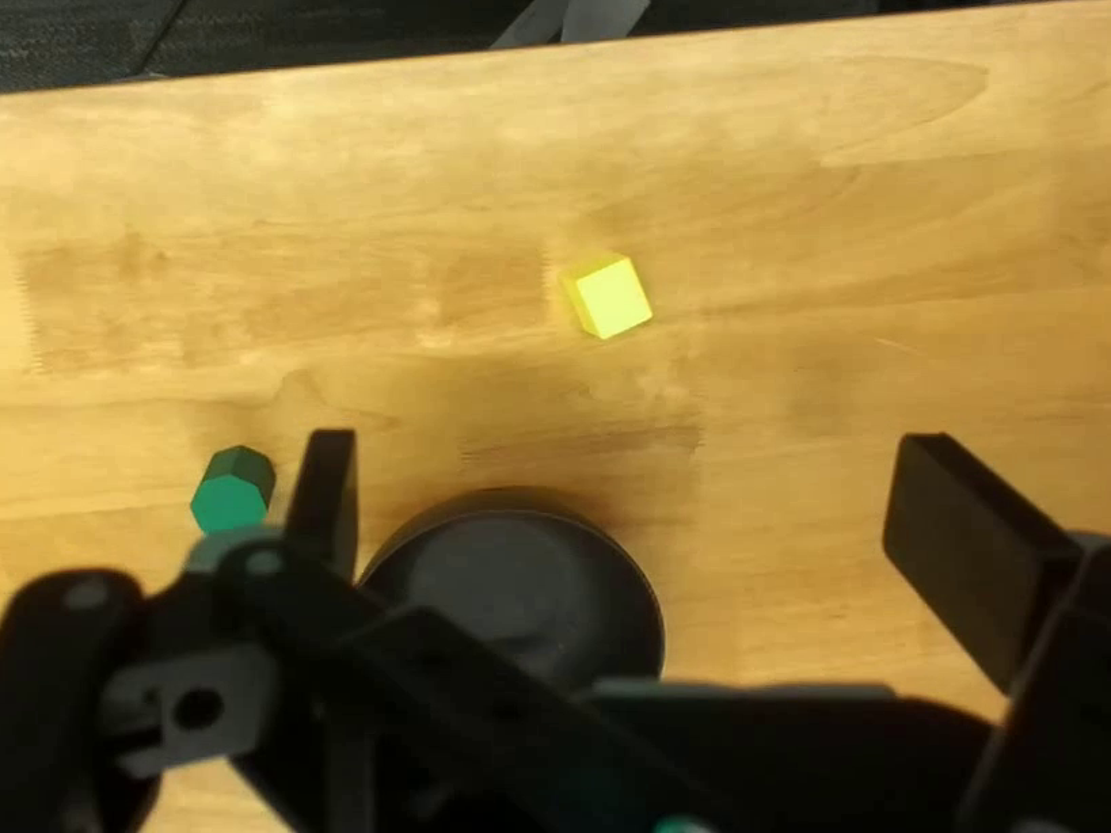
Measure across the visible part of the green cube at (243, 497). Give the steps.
Actual size ≈ 3.8 cm
Edge pixels: (199, 481), (269, 507)
Size in pixels = √((269 - 199)² + (507 - 481)²) = 75 px
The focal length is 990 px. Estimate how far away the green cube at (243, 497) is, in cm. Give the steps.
Distance = focal length × actual size / size in pixels = 990 × 3.8 / 75 = 50.2 cm
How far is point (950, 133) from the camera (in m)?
0.502
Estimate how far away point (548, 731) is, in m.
0.082
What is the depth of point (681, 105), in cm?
49.5
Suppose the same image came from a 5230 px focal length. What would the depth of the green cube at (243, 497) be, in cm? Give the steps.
Distance = focal length × actual size / size in pixels = 5230 × 3.8 / 75 = 265.0 cm
